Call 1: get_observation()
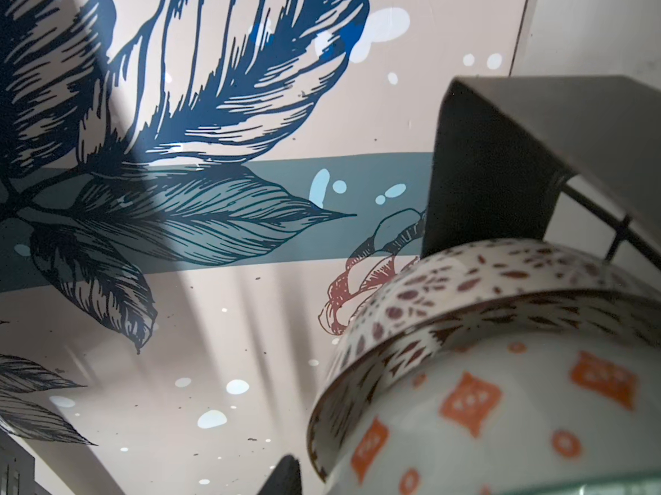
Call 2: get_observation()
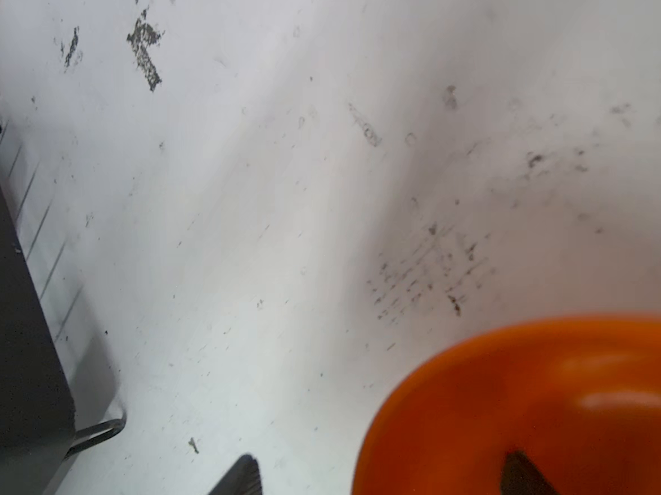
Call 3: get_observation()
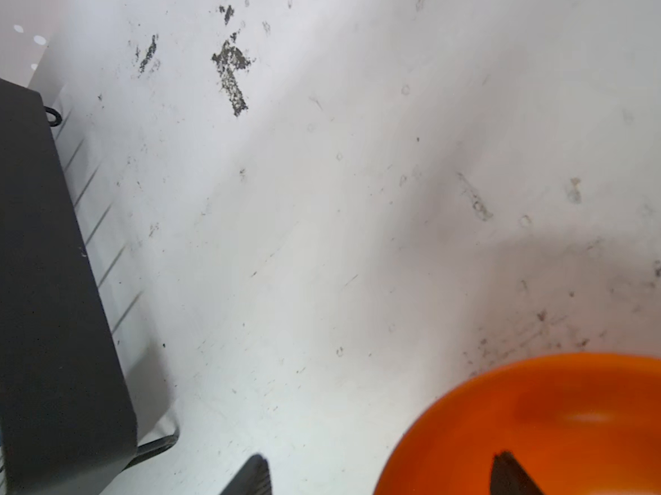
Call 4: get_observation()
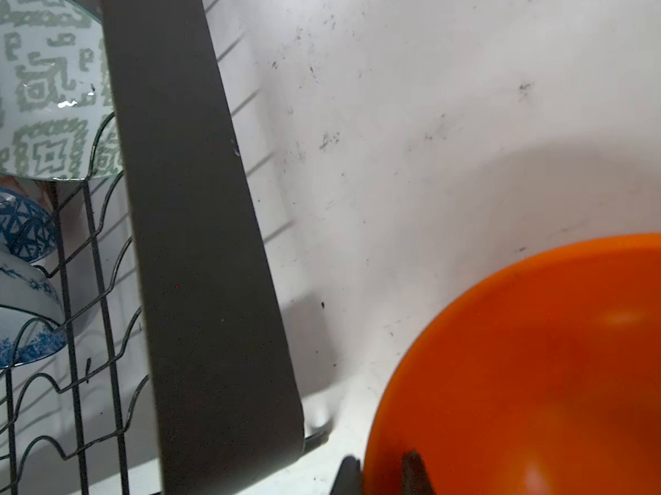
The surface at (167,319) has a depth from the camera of 111 millimetres.
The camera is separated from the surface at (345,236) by 165 millimetres.
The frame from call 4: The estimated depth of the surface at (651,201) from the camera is 100 millimetres.
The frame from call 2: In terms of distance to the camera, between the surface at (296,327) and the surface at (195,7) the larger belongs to the surface at (195,7).
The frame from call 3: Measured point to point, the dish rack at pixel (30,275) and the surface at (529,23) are 262 millimetres apart.
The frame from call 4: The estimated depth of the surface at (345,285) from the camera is 162 millimetres.
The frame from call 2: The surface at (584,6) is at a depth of 99 millimetres.
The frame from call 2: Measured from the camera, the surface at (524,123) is 108 millimetres away.
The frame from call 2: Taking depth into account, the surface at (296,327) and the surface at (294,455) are 49 millimetres apart.
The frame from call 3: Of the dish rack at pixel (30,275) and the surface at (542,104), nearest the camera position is the surface at (542,104).
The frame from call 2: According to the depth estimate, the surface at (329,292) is 149 millimetres from the camera.
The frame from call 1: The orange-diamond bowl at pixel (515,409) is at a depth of 56 millimetres.
